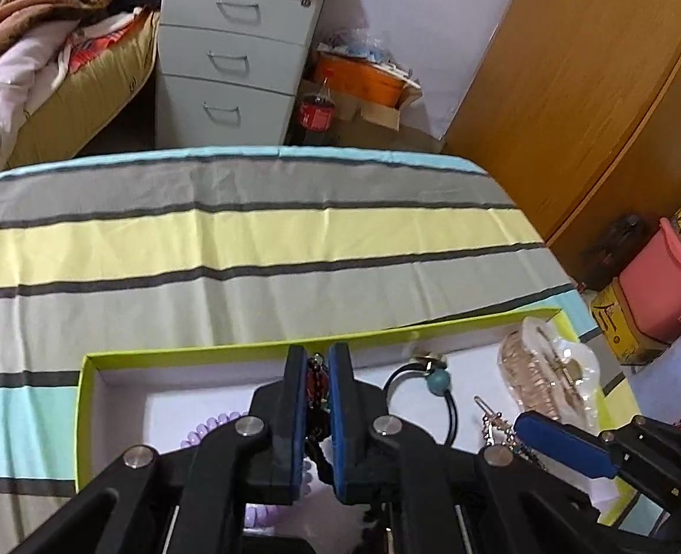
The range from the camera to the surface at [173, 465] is 6.9 centimetres.
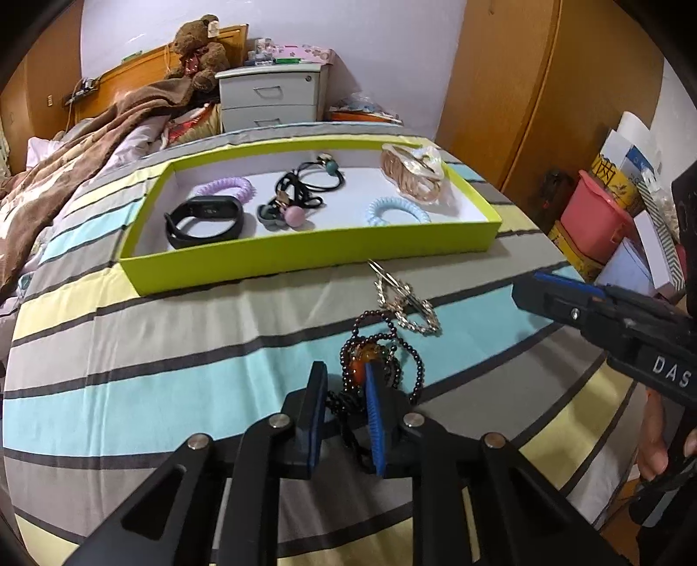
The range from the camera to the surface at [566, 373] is 13.9 centimetres.
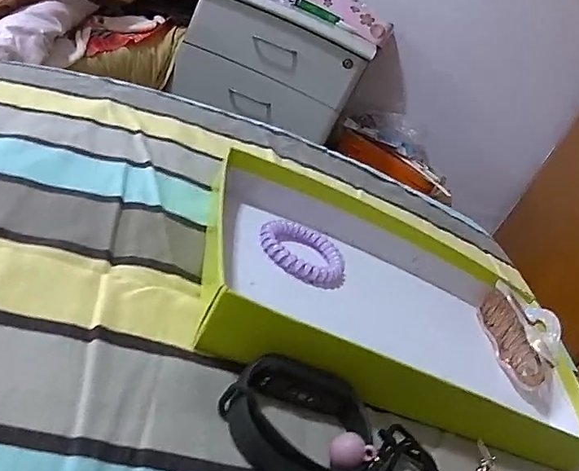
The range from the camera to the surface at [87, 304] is 19.4 centimetres.
